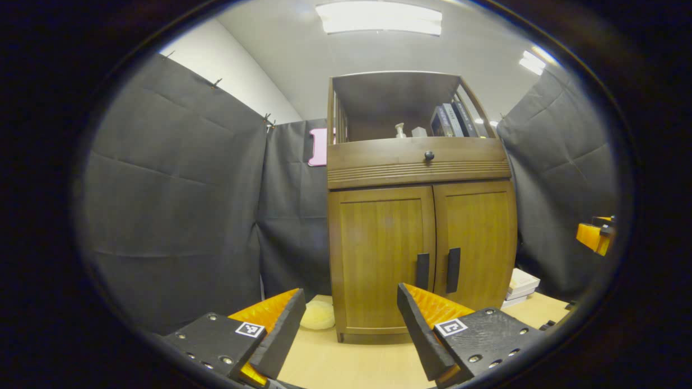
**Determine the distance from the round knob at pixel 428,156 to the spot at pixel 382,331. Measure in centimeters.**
53.6 cm

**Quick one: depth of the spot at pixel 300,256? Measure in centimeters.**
90.9 cm

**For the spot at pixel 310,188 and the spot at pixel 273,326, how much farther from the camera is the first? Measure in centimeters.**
91.6 cm

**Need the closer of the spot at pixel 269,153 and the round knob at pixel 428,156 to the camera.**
The round knob at pixel 428,156

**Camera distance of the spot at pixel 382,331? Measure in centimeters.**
34.1 cm

